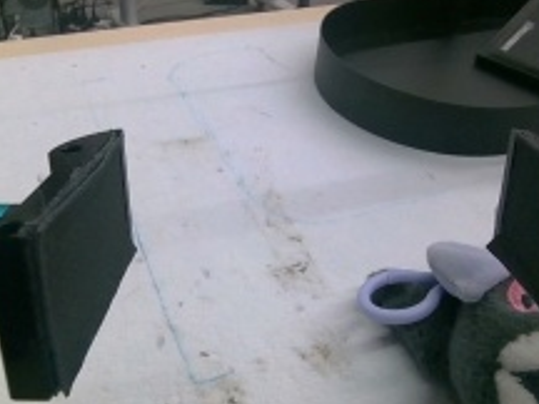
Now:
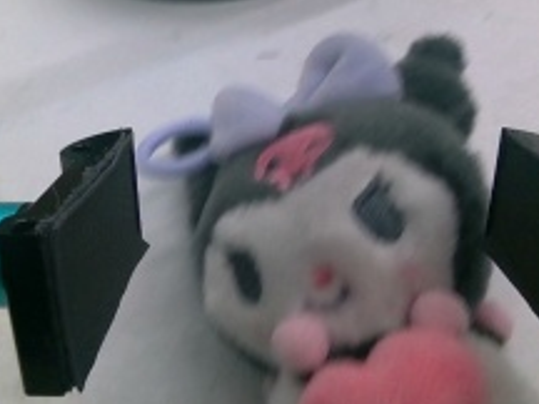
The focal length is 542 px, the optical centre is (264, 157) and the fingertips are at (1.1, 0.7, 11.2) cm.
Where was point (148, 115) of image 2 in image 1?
[424, 233]
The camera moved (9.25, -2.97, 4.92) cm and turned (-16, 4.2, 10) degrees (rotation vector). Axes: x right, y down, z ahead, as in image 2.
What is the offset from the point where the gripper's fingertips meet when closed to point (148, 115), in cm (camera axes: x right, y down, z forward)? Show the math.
In image 1: (424, 233)
Lens distortion: small
Corrected for the turn = (424, 233) rotated by (16, -4.2, -10) degrees = (380, 56)
Shift in x = 380 - 148 = 232 px
Pixels from centre = 380 - 264 = 116 px
Depth = (focal length × move right - pixels from centre × move ahead) / shift = (542 × 9.25 - 116 × 4.92) / 232 = (5013.5 - 570.72) / 232 = 4442.78 / 232 = 19.1 cm
Right of the camera = (x - centre x) × depth / focal length = (148 - 264) × 19.1 / 542 = -4.1 cm
Down from the camera = (y - centre y) × depth / focal length = (115 - 157) × 19.1 / 542 = -1.5 cm
From the fingertips = (right, down, depth) - fingertips = (-4.1, -1.5, 19.1) - (1.1, 0.7, 11.2) = (-5.2, -2.2, 7.9) cm
If I closed now, would that point be between the fingertips? no
